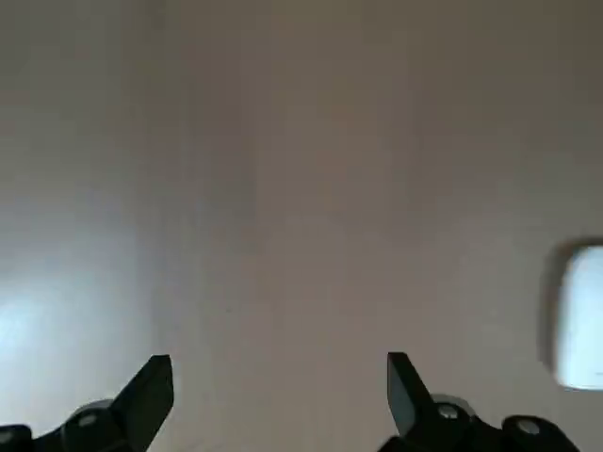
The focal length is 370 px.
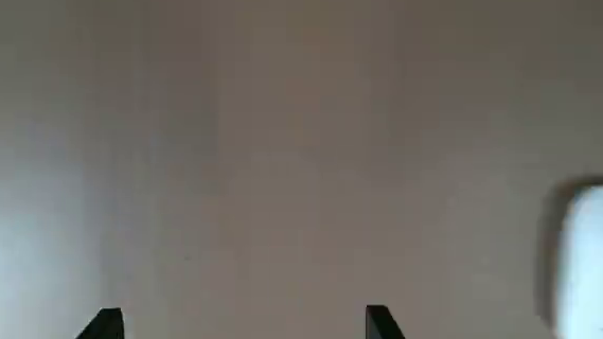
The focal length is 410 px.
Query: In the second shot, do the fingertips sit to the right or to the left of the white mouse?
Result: left
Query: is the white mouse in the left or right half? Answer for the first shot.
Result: right
